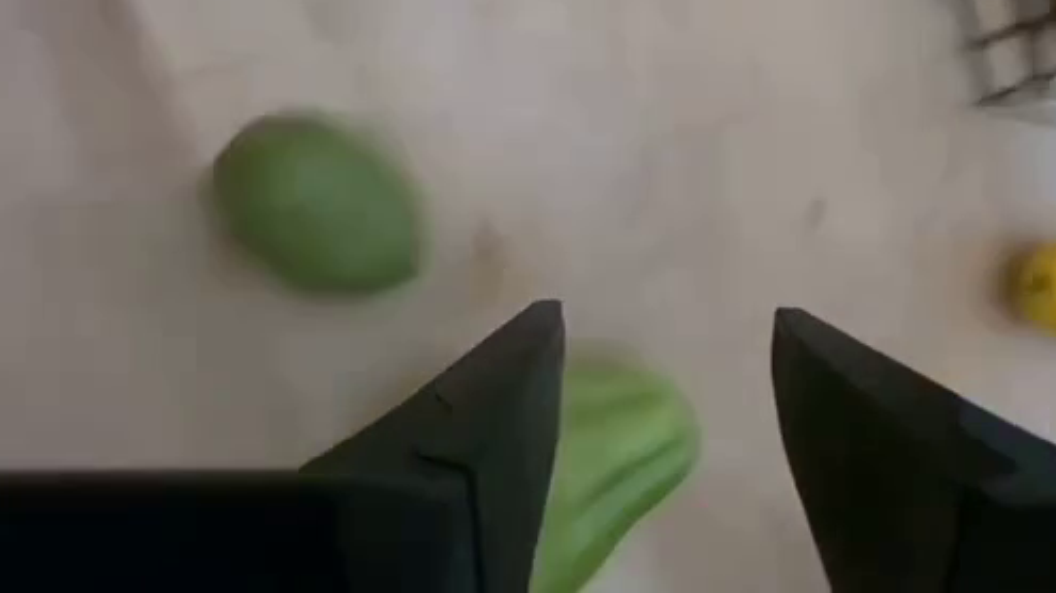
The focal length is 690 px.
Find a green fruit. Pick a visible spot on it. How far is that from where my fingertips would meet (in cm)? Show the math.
Where the fingertips would meet: pixel (677, 332), depth ≈ 10.9 cm
Green fruit: pixel (314, 199), depth ≈ 17.7 cm
Forward = object depth − fingertip depth = 17.7 − 10.9 = 6.8 cm
Right of the fingertips ≈ -8.6 cm
Down from the fingertips ≈ -2.2 cm
Distance = √(forward² + right² + down²) = √(6.8² + (-8.6)² + (-2.2)²) = 11.2 cm
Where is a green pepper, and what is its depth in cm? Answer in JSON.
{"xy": [628, 423], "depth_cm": 20.9}
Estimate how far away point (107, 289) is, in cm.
19.9
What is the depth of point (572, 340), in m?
0.245
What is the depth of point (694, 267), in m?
0.259
